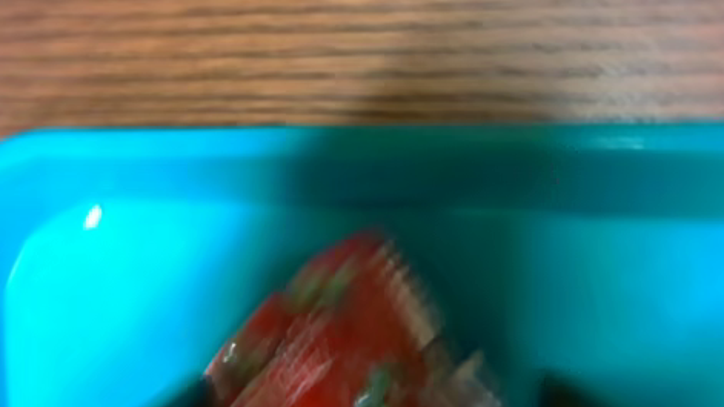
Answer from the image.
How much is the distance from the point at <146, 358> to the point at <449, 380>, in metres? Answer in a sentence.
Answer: The 3D distance between the point at <146, 358> and the point at <449, 380> comes to 0.082 metres.
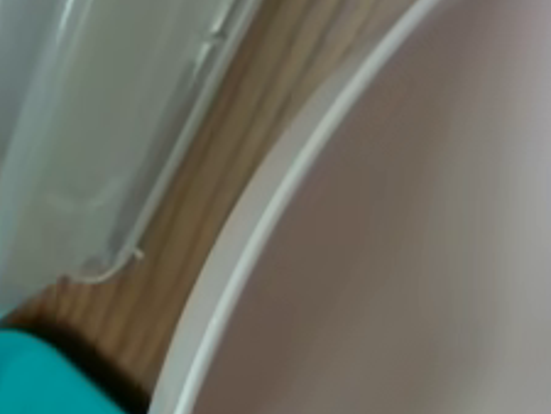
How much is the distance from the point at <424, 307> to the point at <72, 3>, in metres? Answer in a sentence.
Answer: The 3D distance between the point at <424, 307> and the point at <72, 3> comes to 0.115 metres.
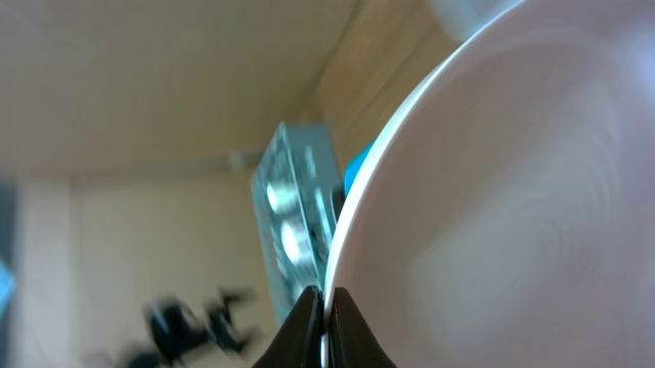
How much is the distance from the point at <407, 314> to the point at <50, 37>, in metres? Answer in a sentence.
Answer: The 3D distance between the point at <407, 314> and the point at <50, 37> comes to 0.607 metres.
